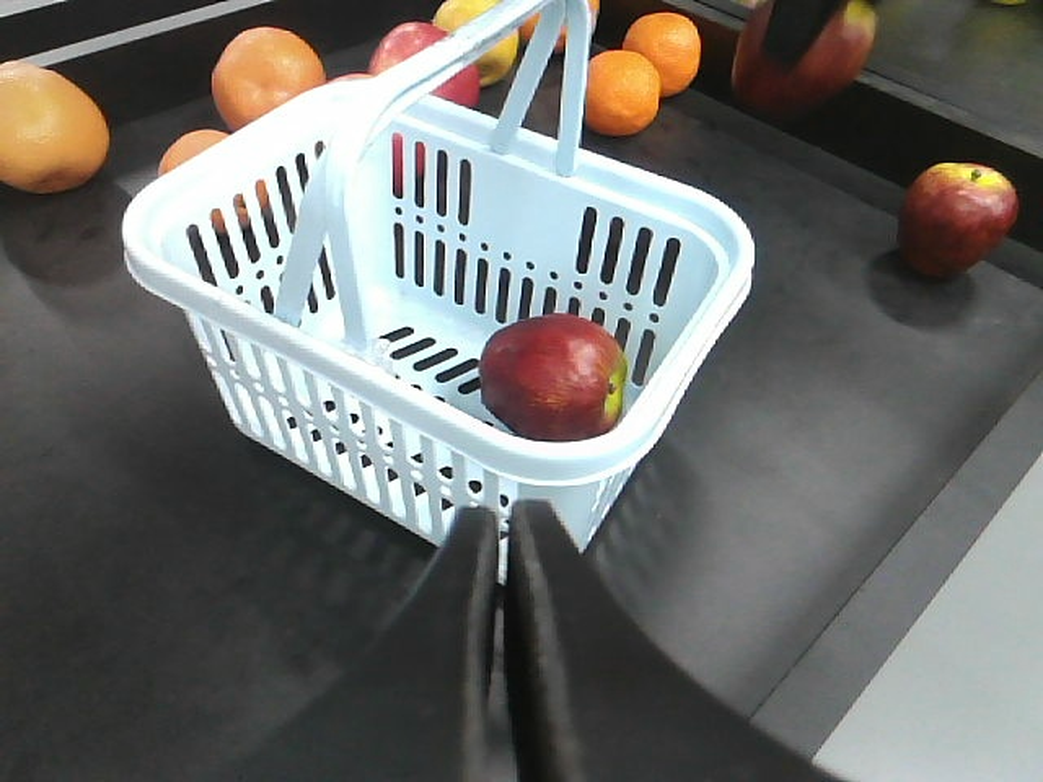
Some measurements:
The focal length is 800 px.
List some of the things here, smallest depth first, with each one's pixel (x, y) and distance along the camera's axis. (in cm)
1. white plastic basket: [201, 321]; 38.2 cm
2. red apple: [558, 377]; 42.6 cm
3. red apple: [952, 215]; 56.6 cm
4. orange fruit: [189, 144]; 58.1 cm
5. orange fruit: [54, 137]; 59.0 cm
6. orange fruit: [263, 67]; 64.8 cm
7. red apple: [403, 41]; 66.4 cm
8. orange fruit: [623, 87]; 69.4 cm
9. orange fruit: [670, 41]; 74.2 cm

